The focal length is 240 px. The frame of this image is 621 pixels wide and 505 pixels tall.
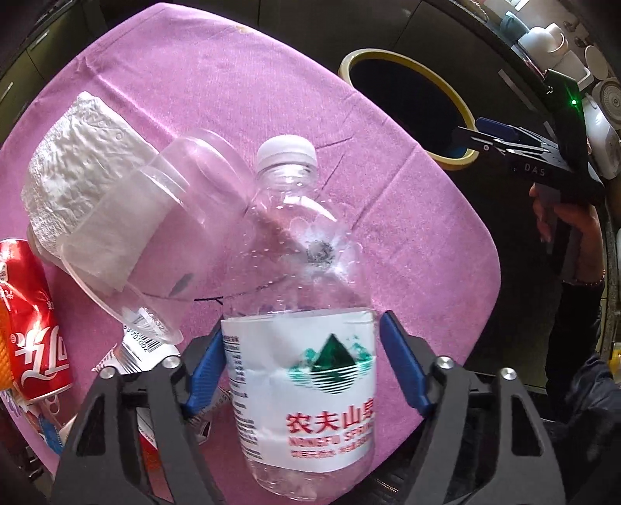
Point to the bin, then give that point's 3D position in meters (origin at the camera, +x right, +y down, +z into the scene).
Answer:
(391, 58), at (0.136, -0.320, 0.274)

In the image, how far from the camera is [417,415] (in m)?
0.137

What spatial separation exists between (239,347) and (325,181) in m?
0.114

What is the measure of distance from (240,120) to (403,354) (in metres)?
0.175

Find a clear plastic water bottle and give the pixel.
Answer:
(306, 280)

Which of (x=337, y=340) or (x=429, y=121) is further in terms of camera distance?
(x=429, y=121)

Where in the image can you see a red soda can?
(35, 330)

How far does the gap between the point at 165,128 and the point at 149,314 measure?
0.132 m

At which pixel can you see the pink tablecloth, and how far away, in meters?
[240,78], 0.155 meters

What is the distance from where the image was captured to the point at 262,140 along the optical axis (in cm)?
14.8

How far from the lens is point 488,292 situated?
0.166 meters

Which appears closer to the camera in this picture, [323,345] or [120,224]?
[323,345]

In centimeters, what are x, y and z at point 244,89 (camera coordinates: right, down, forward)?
(-5.1, -13.3, 15.4)

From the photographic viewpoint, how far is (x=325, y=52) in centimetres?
48.9

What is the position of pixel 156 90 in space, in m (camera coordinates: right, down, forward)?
(-0.133, -0.144, 0.140)

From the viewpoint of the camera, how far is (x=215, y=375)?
85 mm

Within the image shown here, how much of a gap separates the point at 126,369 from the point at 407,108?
1.675 feet

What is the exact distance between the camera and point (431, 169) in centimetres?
17.2

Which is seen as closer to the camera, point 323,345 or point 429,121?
point 323,345

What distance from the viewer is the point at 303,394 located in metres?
0.071

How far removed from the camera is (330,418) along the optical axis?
0.070m

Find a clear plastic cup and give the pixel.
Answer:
(155, 233)
